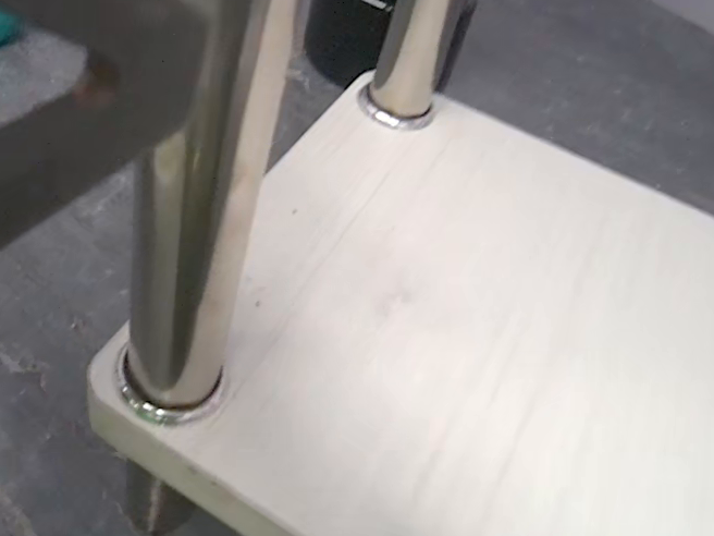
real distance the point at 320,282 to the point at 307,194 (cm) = 4
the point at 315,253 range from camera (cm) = 24
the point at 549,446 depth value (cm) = 21
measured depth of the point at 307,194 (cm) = 25
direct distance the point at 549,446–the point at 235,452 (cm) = 9
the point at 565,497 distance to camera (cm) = 20
